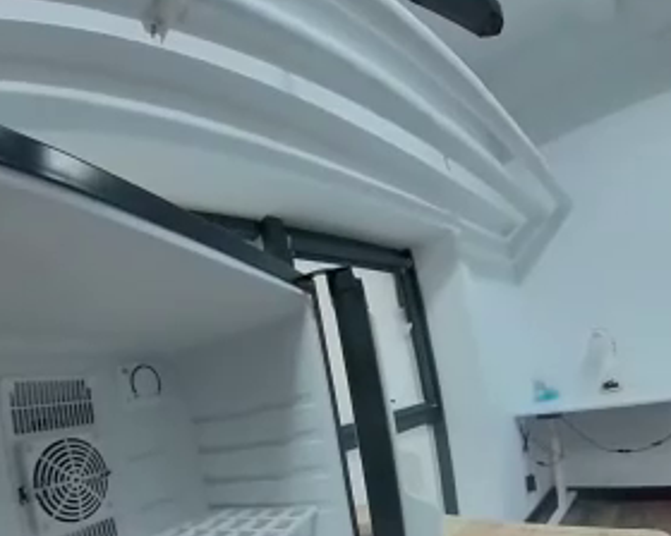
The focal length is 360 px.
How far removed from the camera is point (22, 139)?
0.429ft

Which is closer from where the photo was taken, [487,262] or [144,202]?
[144,202]

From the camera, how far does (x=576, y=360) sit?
2.210m

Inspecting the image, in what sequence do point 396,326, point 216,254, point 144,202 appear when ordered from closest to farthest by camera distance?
point 144,202 < point 216,254 < point 396,326

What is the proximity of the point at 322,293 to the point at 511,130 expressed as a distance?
150.4 centimetres

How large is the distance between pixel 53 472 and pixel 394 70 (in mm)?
1358

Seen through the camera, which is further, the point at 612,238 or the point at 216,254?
the point at 612,238

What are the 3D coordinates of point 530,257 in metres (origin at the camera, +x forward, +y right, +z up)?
(2.540, 1.388, 0.132)

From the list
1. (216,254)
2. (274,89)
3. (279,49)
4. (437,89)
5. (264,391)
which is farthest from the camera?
(437,89)

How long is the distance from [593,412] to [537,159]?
153.3cm

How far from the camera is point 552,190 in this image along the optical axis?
7.053ft

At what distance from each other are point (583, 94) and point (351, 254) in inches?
84.28

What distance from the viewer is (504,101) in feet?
9.043

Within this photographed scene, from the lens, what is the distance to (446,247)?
6.473 ft

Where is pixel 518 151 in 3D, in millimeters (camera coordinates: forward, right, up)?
(1725, 864, 586)

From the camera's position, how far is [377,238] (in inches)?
74.10

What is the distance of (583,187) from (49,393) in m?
2.926

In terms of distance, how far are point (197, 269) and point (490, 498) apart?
6.577ft

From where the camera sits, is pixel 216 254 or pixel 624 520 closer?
pixel 216 254

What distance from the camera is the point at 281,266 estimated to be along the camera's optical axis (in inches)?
14.04

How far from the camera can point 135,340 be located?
14.02 inches

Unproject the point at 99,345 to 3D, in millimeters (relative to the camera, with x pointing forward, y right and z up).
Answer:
(332, -249, -70)

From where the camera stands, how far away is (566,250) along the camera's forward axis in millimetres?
2376
